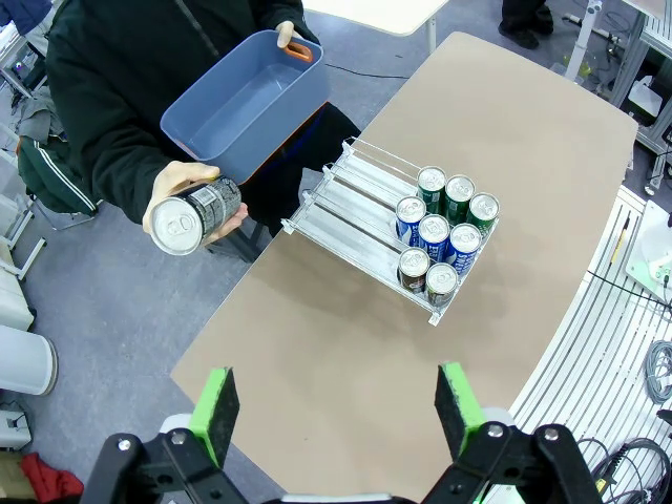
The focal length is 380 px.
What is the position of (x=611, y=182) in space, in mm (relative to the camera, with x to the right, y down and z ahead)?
(641, -170, 703)

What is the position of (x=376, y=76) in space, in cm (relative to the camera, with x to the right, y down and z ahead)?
(24.1, -108.5, 210.4)

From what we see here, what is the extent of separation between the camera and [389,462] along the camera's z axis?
2.040 ft

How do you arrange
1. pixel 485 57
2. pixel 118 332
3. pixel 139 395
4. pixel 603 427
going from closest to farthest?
pixel 603 427, pixel 485 57, pixel 139 395, pixel 118 332

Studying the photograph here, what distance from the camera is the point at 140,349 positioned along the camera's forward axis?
176.7 cm

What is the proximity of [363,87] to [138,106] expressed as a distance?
170.9cm

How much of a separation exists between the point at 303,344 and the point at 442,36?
226.9 cm

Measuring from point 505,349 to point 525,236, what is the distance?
234mm

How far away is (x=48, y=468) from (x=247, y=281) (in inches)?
83.88

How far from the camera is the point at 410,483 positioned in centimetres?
60.0

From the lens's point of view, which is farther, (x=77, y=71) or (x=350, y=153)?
(x=350, y=153)

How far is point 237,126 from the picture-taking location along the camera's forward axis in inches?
26.21

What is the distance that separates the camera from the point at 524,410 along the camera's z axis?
0.71 m

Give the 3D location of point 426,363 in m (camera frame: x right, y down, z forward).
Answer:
(0.168, 0.203, 0.671)

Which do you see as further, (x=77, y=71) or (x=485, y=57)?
(x=485, y=57)

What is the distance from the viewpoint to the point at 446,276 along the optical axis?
0.59 meters

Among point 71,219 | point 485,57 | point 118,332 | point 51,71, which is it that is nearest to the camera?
point 51,71

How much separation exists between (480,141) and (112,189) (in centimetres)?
77.4

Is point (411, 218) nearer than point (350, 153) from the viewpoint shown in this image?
Yes

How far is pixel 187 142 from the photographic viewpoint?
2.130 ft

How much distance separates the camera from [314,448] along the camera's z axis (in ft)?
2.15

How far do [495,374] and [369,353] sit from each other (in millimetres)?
245

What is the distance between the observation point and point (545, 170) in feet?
2.44
